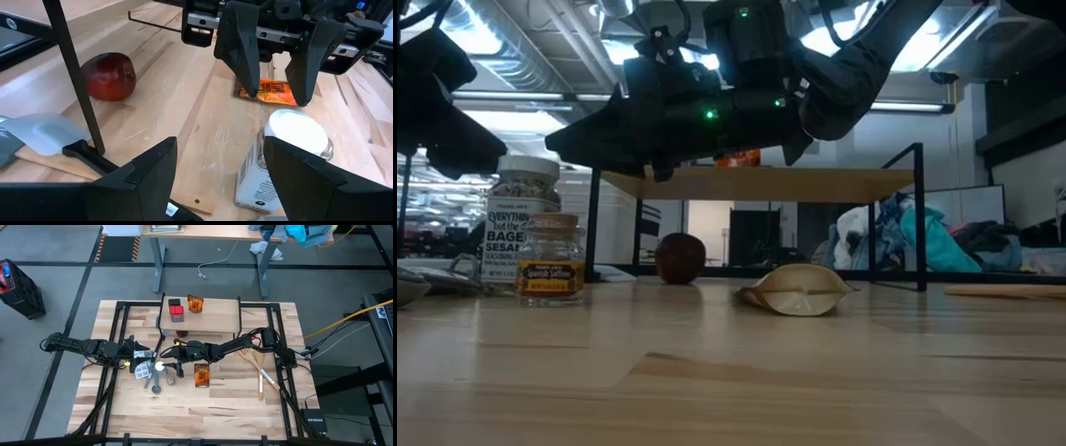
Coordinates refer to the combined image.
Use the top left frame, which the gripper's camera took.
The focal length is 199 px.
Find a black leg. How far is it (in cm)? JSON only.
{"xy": [77, 80], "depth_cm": 15.9}
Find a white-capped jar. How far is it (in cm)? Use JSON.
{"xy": [296, 130], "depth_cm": 14.9}
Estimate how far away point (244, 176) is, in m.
0.190
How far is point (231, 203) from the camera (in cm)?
20.8
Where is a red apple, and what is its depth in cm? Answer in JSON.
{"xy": [111, 77], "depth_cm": 26.0}
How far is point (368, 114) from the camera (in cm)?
36.6
